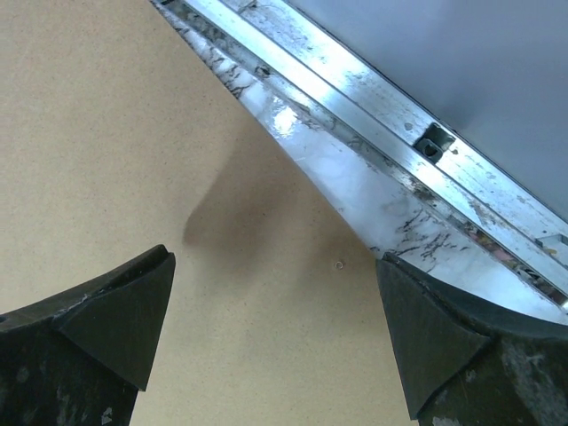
Tell me the distance from the viewpoint to the spot at pixel (x=136, y=87).
Options: 0.15 m | 0.08 m
0.15 m
What distance separates the spot at pixel (x=207, y=104) from the camera?
Options: 0.15 m | 0.27 m
0.15 m
Give me the range from the camera to the spot at pixel (x=103, y=64).
Options: 0.15 m | 0.26 m | 0.09 m
0.15 m
What is the Euclidean distance between the spot at pixel (x=207, y=104) and the spot at pixel (x=503, y=331)?
Options: 0.09 m | 0.13 m
0.13 m
Is the spot at pixel (x=366, y=176) further away from the camera than the spot at pixel (x=503, y=331)?
Options: Yes | No
Yes
